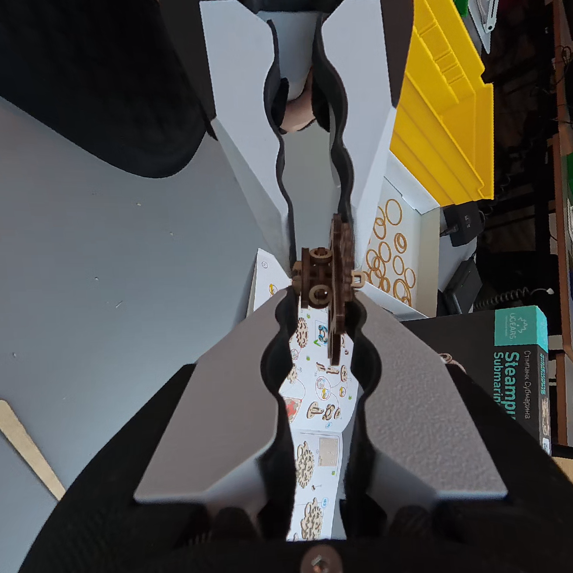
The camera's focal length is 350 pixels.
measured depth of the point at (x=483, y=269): 85.9 inches
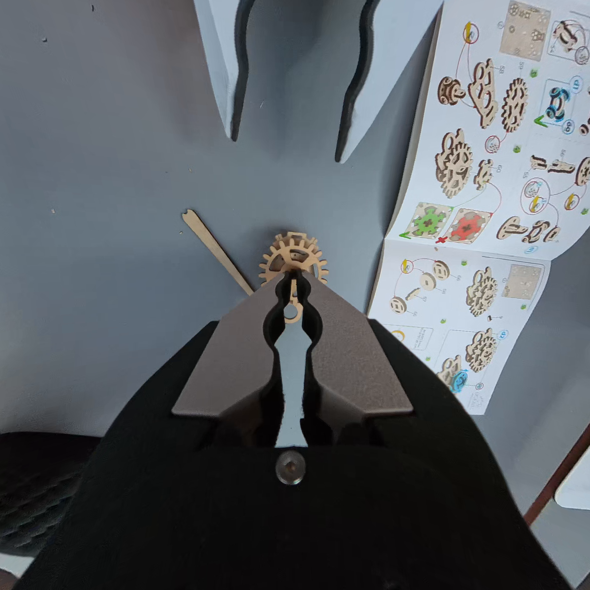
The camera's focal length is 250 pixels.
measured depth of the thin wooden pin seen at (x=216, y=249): 6.7 inches
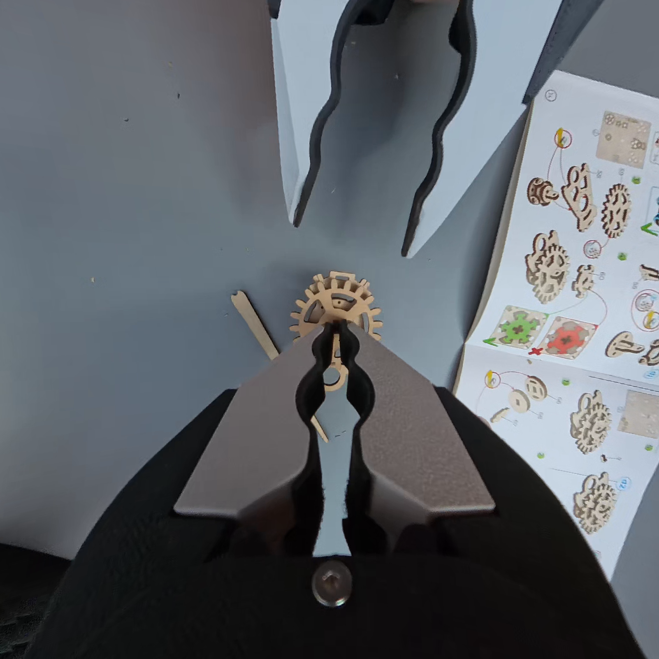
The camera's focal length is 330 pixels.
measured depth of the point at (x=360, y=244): 7.6 inches
